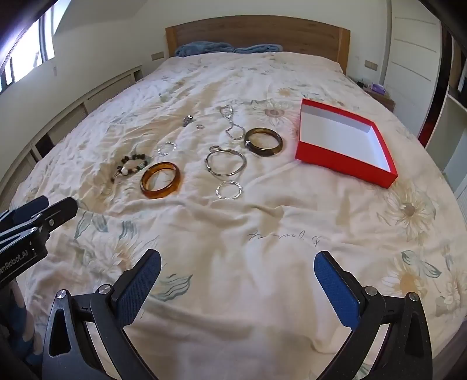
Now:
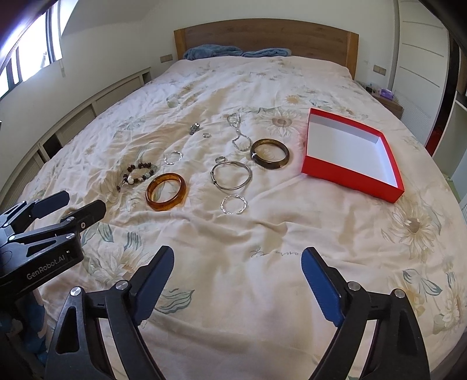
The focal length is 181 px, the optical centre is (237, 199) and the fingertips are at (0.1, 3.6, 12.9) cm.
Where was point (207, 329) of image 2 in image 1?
[208, 315]
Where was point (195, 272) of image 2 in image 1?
[192, 258]
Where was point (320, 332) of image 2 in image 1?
[323, 315]
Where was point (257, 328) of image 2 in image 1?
[259, 313]
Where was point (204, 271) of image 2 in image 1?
[202, 257]
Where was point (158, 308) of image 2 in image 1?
[156, 295]
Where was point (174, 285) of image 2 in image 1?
[171, 271]
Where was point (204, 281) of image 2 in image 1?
[201, 266]
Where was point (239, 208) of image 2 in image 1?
[235, 194]
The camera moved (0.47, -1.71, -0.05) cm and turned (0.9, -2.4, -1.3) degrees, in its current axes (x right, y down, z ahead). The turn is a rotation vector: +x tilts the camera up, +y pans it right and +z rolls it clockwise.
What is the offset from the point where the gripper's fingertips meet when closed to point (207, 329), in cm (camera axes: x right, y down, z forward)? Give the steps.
In image 1: (208, 315)
Lens distortion: too large to triangulate
Estimated depth ≈ 14.7 cm
Right of the camera ≈ -3.1 cm
Down from the camera ≈ 13.2 cm
Offset = (right, down, depth) - fingertips = (-3.1, 13.2, 14.7) - (0.1, 3.6, 12.9) = (-3.2, 9.6, 1.8) cm
Between the fingers? no
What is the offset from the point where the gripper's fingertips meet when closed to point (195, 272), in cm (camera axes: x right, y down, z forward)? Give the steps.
In image 1: (192, 258)
Lens distortion: too large to triangulate
Estimated depth ≈ 19.2 cm
Right of the camera ≈ -4.9 cm
Down from the camera ≈ 8.5 cm
Offset = (right, down, depth) - fingertips = (-4.9, 8.5, 19.2) - (0.1, 3.6, 12.9) = (-5.0, 4.9, 6.3) cm
Between the fingers? no
